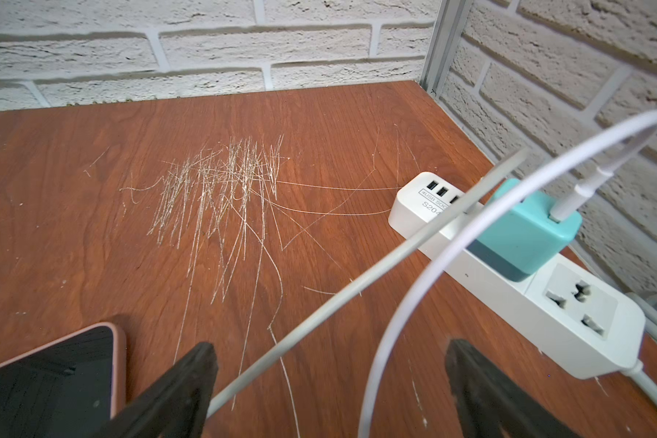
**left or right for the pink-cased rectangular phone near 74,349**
Going by the photo, left.

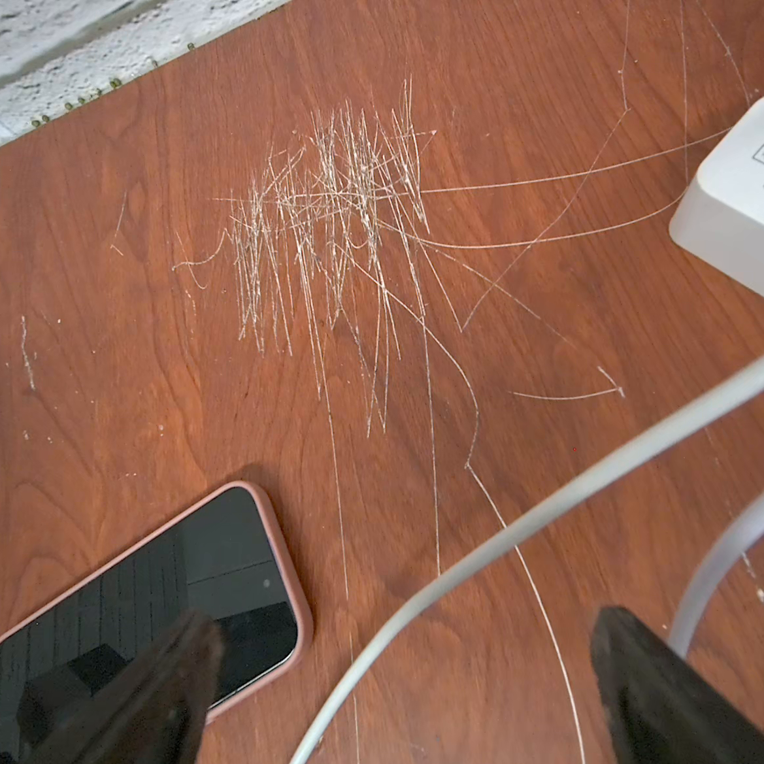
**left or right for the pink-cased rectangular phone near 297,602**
Going by the photo, left.

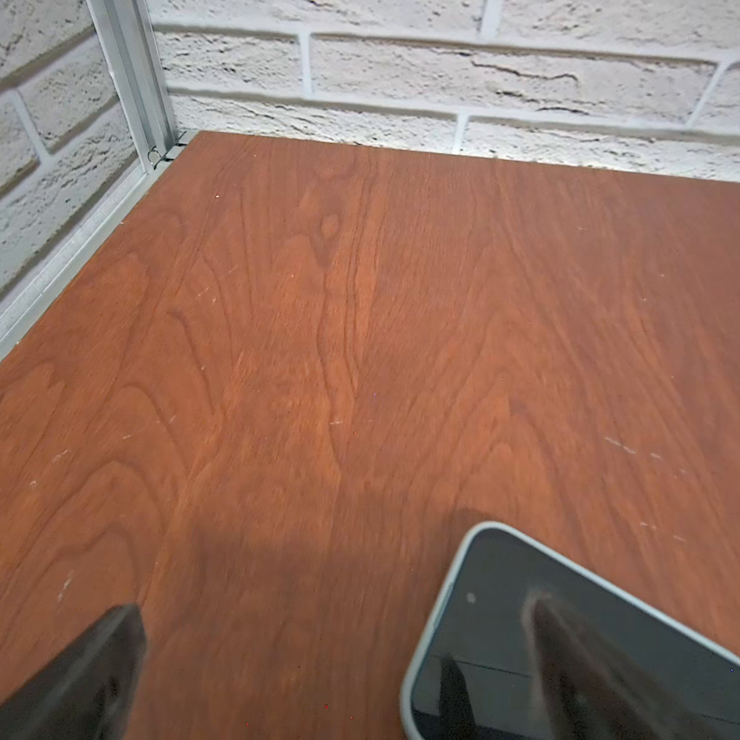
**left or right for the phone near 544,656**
Going by the photo, right.

